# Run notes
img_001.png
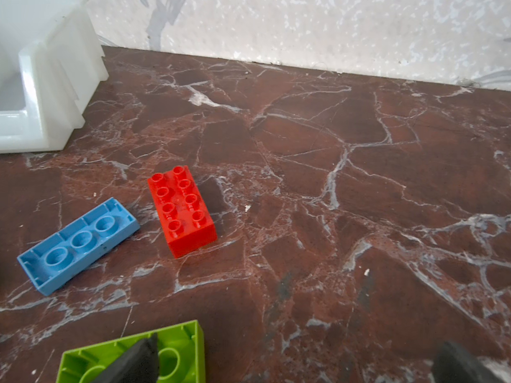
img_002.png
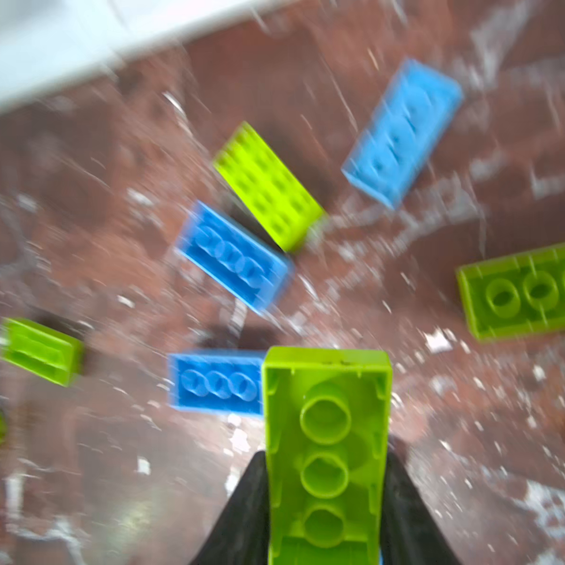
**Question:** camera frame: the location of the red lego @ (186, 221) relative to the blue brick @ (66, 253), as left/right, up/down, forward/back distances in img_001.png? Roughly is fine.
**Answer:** right by 0.07 metres, up by 0.02 metres, forward by 0.02 metres

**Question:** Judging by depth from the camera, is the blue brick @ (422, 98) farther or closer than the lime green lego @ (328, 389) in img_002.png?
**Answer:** farther

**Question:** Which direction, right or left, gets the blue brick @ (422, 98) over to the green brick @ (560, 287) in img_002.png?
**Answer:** right

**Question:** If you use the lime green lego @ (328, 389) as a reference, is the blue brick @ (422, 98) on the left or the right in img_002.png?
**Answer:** right

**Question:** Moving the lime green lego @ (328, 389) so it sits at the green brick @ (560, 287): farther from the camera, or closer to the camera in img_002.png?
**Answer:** farther

